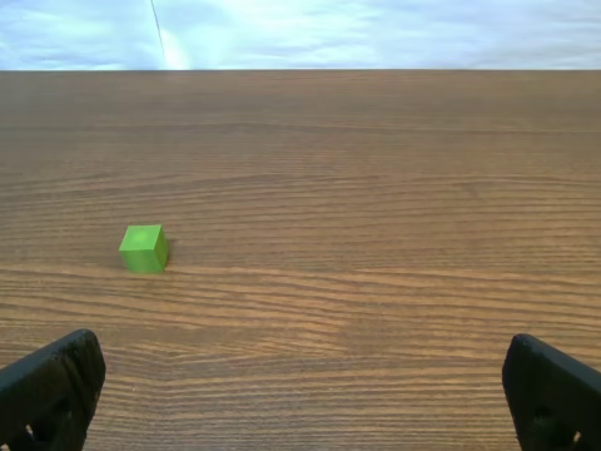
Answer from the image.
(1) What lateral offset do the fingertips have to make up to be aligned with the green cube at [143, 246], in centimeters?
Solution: For the green cube at [143, 246]: 12.3 cm to the left.
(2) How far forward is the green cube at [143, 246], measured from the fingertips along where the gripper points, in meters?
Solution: The green cube at [143, 246] is 0.191 m ahead.
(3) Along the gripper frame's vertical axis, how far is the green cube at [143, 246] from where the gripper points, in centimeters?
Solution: The up/down move of the end effector in its own frame that lines it up with the green cube at [143, 246] is 8.4 cm down.
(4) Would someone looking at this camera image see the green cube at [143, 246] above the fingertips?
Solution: Yes.
